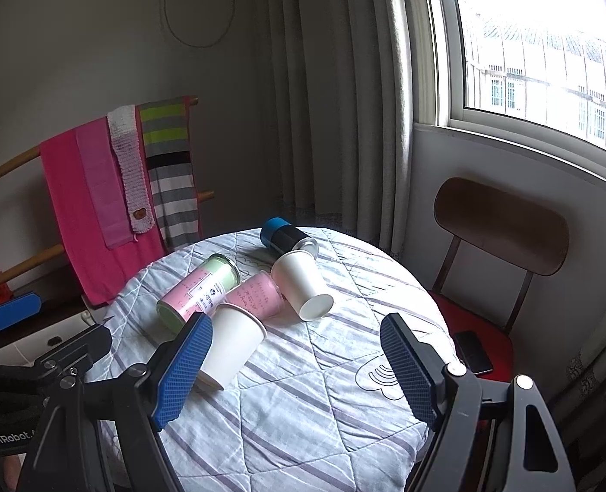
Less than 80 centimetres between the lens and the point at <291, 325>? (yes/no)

yes

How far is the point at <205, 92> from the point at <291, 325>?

about 136.9 centimetres

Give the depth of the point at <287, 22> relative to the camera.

about 89.1 centimetres

